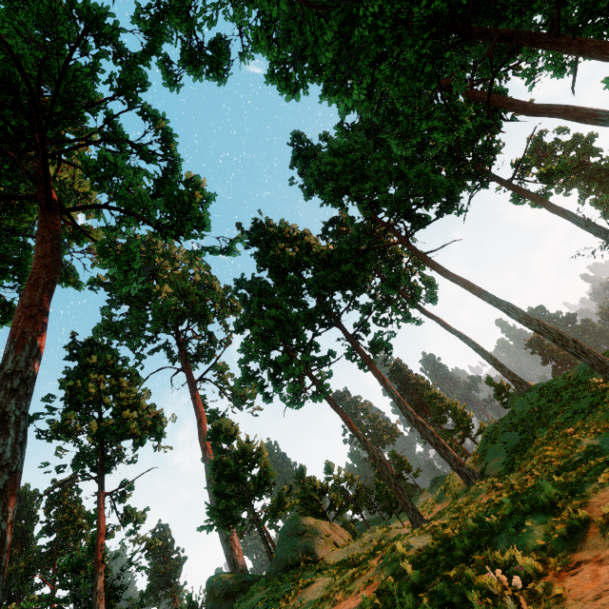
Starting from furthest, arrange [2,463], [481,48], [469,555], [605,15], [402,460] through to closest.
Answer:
[402,460] → [481,48] → [605,15] → [469,555] → [2,463]

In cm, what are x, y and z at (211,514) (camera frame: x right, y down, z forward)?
(-761, 1722, 2498)

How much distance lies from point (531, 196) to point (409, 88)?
18184mm

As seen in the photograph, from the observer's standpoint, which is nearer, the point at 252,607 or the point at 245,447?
the point at 252,607

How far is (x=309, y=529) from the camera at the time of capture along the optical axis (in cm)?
2181

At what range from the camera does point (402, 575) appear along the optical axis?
8.36m

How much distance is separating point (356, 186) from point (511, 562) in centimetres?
2220

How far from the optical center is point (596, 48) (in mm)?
8945

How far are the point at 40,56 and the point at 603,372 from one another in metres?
26.9

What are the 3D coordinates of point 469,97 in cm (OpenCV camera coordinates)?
(1270, -1592, 2342)

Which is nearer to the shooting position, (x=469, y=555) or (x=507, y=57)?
(x=469, y=555)

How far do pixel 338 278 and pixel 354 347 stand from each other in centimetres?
597

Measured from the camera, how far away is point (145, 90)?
1272cm

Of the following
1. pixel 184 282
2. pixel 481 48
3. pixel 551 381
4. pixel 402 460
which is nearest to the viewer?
pixel 481 48

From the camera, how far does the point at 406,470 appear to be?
42750mm

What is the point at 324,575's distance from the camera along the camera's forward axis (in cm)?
1591

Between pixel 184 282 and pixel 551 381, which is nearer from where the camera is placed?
pixel 551 381

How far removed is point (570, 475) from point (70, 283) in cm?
2427

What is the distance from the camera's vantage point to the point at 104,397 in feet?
90.6

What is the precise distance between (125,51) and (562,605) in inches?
726

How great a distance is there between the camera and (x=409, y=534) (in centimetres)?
1602

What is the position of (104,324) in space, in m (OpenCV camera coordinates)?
(-25.24, 2.46, 38.38)

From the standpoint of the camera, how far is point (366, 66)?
42.1 ft
